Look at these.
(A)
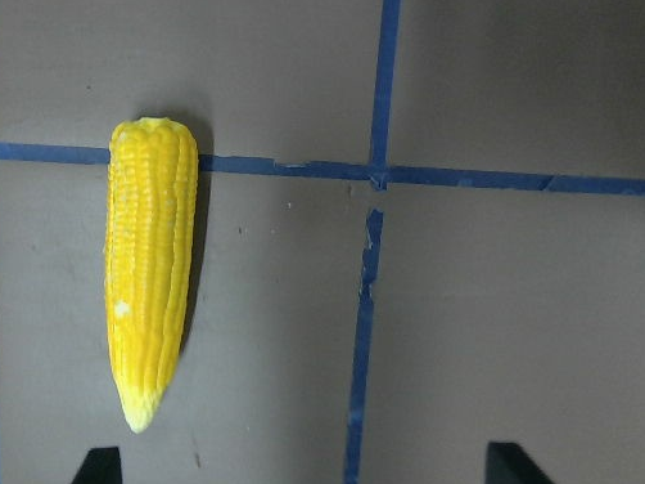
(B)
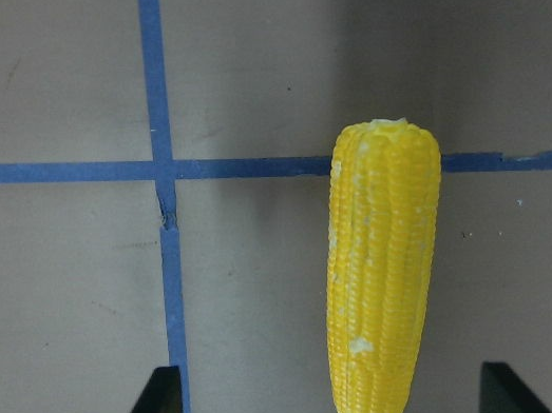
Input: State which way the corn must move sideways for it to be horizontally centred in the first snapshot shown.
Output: right
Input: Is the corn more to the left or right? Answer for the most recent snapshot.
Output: right
